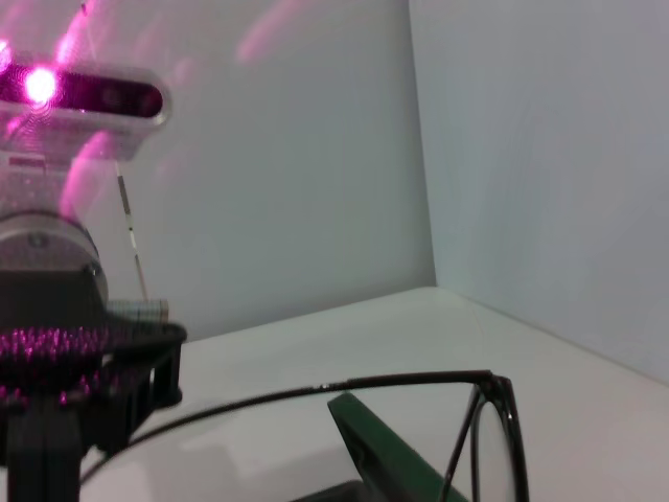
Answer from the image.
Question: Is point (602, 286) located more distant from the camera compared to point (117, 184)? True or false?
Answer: false

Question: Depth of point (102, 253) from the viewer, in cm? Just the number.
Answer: 73

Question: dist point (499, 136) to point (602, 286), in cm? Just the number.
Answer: 20

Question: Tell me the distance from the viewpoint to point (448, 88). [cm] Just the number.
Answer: 76

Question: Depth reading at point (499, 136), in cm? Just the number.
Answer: 69

